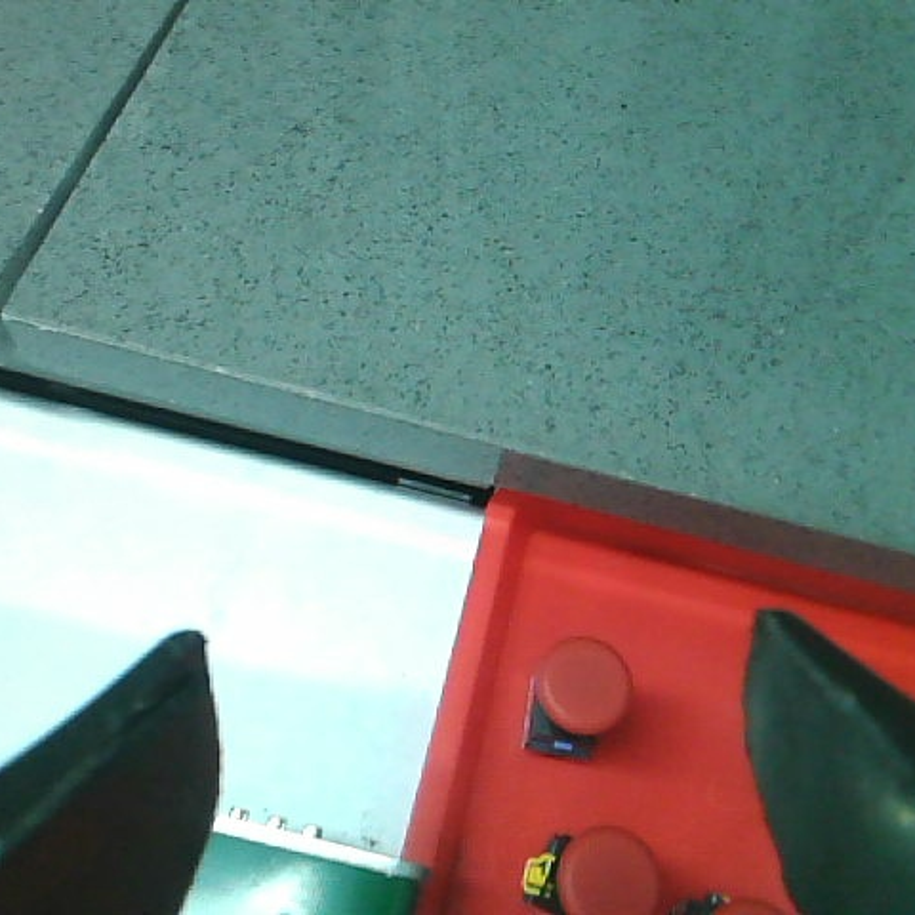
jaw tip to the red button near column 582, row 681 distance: 10.4 inches
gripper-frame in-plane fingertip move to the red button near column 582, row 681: 1.5 inches right, then 5.9 inches down
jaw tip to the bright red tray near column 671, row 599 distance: 14.6 inches
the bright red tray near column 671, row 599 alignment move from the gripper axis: 3.7 inches right, then 6.8 inches down
